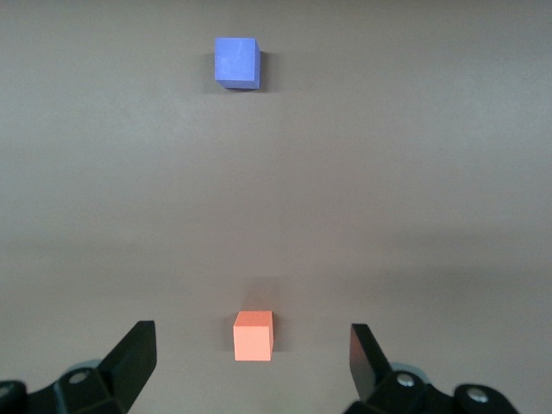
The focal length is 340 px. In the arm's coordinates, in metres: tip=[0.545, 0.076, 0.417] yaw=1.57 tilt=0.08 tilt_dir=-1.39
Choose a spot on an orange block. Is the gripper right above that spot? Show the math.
Orange block: at (254, 335)
Going straight down, the gripper lands at: (287, 212)
Offset right in the picture ~ -0.055 m
Offset up in the picture ~ -0.200 m
Picture right, in the arm's axes = (cos(yaw), sin(yaw)) = (cos(1.57), sin(1.57)) = (0.001, 1.000)
Picture up, in the arm's axes = (-sin(yaw), cos(yaw)) = (-1.000, 0.001)
Move = offset right * picture right + offset up * picture up = -0.055 * (0.001, 1.000) + (-0.200) * (-1.000, 0.001) = (0.200, -0.055) m
New position = tip + move = (0.545, 0.076) + (0.200, -0.055) = (0.745, 0.021) m
Length of the move = sqrt(0.200**2 + (-0.055)**2) = 0.207 m
Lined up (within 0.02 m)? 0.207 >= 0.02, so no
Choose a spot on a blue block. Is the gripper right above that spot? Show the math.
Blue block: at (236, 53)
Going straight down, the gripper lands at: (287, 212)
Offset right in the picture ~ -0.069 m
Offset up in the picture ~ 0.240 m
Picture right, in the arm's axes = (cos(yaw), sin(yaw)) = (cos(1.57), sin(1.57)) = (0.001, 1.000)
Picture up, in the arm's axes = (-sin(yaw), cos(yaw)) = (-1.000, 0.001)
Move = offset right * picture right + offset up * picture up = -0.069 * (0.001, 1.000) + 0.240 * (-1.000, 0.001) = (-0.240, -0.069) m
New position = tip + move = (0.545, 0.076) + (-0.240, -0.069) = (0.305, 0.007) m
Length of the move = sqrt((-0.240)**2 + (-0.069)**2) = 0.250 m
Lined up (within 0.02 m)? 0.250 >= 0.02, so no
